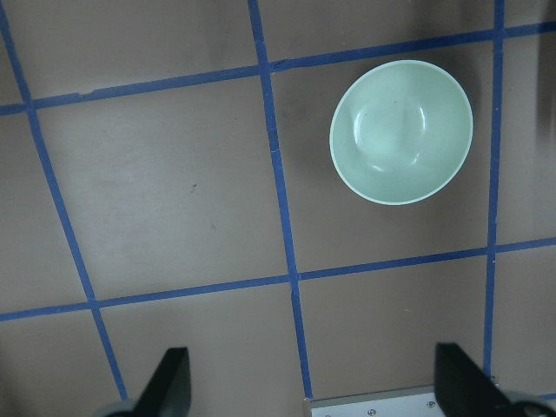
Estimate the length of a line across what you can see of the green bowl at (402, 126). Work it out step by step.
Actual span ≈ 13.5 cm
Edges: (330, 132), (472, 132)
Span in pixels = 472 − 330 = 142 px
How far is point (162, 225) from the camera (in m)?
0.46
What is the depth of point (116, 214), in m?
0.45
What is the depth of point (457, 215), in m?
0.46
